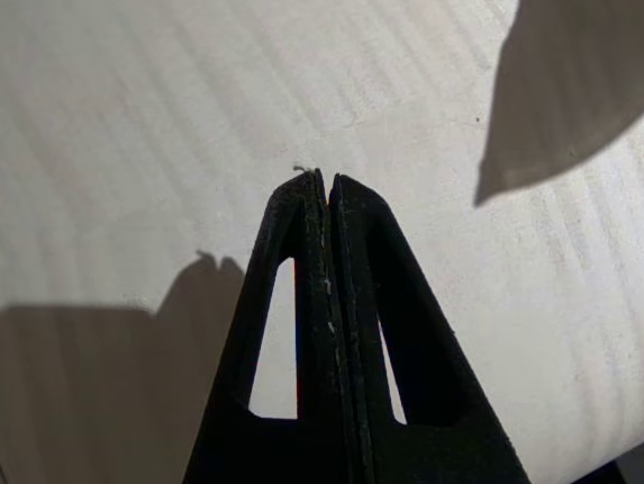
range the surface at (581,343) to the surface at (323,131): 9.9 cm
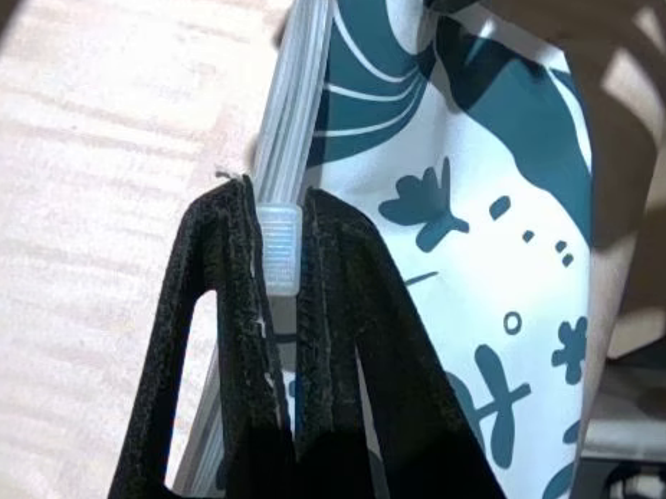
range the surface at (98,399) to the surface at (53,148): 8.0 cm
